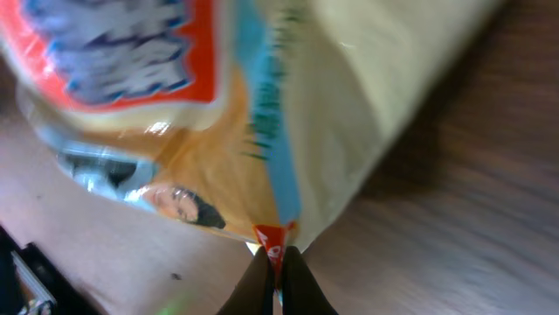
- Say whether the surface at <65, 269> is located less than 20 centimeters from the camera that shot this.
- nope
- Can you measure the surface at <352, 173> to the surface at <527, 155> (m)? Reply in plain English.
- Straight-line distance, the surface at <352, 173> to the surface at <527, 155>: 0.04 meters.
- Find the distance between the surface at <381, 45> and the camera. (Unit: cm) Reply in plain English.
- The distance from the camera to the surface at <381, 45> is 7 centimeters.
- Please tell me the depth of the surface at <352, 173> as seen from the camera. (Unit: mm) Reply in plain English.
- The surface at <352, 173> appears at a camera distance of 90 millimeters.
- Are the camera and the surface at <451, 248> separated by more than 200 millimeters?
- nope
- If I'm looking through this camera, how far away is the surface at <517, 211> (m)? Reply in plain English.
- From the viewpoint of this photo, the surface at <517, 211> is 0.07 meters away.
